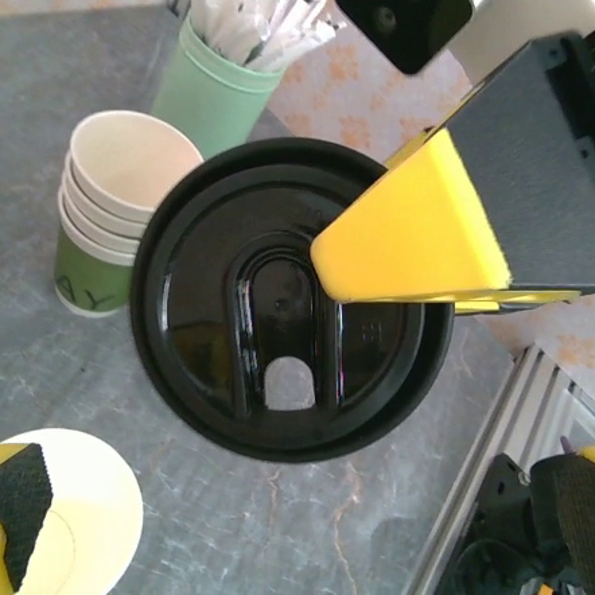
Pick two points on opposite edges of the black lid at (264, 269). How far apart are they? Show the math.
Physical size ≈ 8.5 cm
Edges: (211, 159), (352, 450)
Apparent size = √((352 - 211)² + (450 - 159)²) = 323 px
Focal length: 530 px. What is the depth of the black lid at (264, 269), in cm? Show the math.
Distance from the camera = focal length × physical size / apparent size = 530 × 8.5 / 323 = 13.9 cm
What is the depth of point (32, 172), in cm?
49.0
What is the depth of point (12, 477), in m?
0.084
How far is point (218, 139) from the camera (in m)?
0.535
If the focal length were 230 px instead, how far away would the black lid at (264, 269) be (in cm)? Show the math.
Distance from the camera = focal length × physical size / apparent size = 230 × 8.5 / 323 = 6.1 cm
